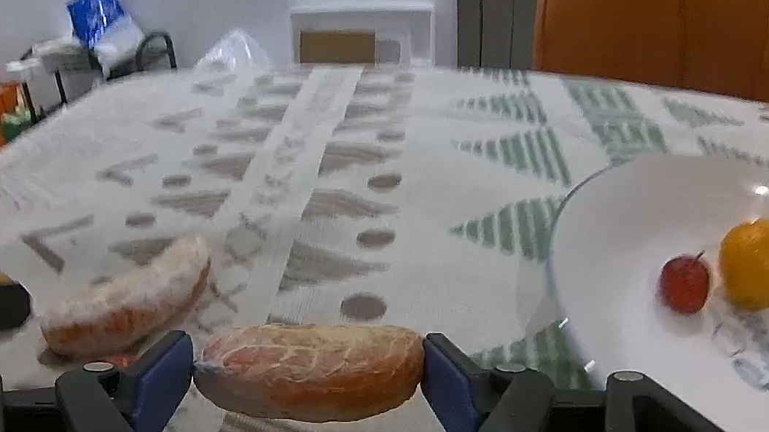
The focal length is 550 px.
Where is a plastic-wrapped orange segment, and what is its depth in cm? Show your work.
Position in the image: (310, 371)
Opposite edges: (194, 374), (423, 373)
Apparent size = √((423 − 194)² + (374 − 373)²) = 229 px
True size ≈ 5.4 cm
Depth = focal length × true size ÷ apparent size = 550 × 5.4 ÷ 229 = 13.0 cm
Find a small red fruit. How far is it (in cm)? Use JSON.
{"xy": [682, 284], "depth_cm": 18.2}
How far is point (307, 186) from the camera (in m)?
0.30
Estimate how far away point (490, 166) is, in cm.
30.0
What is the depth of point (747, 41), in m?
0.54
